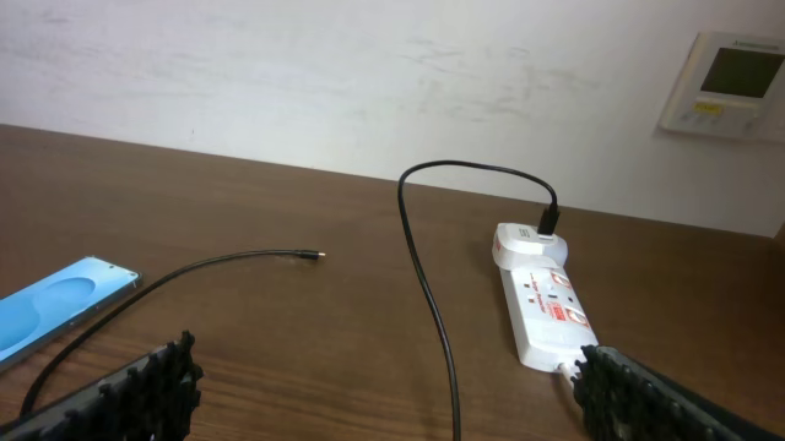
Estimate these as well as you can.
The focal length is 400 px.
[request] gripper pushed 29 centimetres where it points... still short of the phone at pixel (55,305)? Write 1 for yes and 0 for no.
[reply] 0
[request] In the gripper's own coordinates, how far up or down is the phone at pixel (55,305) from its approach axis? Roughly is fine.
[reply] 12 centimetres down
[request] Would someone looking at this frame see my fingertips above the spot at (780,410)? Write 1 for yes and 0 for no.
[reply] 1
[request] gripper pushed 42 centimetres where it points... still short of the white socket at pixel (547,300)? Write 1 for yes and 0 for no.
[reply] 0
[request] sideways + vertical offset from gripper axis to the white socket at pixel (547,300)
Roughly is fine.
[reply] 14 centimetres to the right, then 15 centimetres down
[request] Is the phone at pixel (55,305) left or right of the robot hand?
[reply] left
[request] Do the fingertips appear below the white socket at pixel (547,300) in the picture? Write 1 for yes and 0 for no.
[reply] 1
